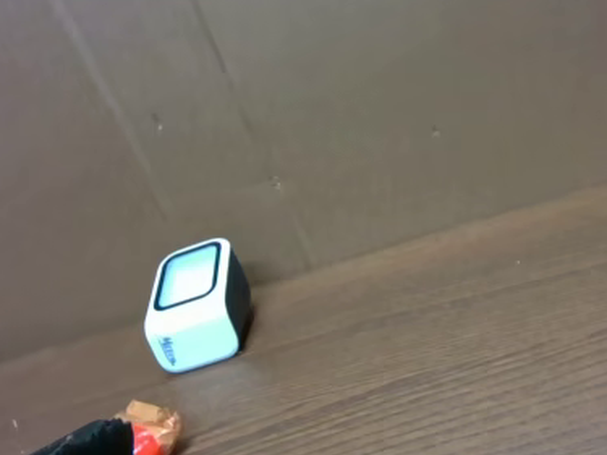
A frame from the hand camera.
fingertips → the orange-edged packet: 40.3cm
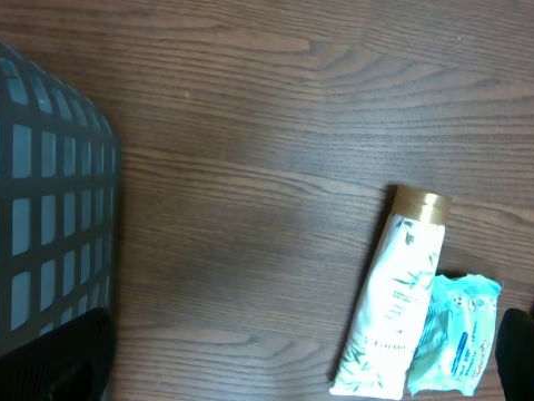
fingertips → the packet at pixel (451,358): 29.4cm
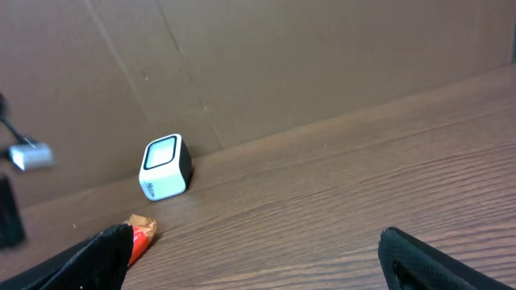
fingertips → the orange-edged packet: 40.3cm
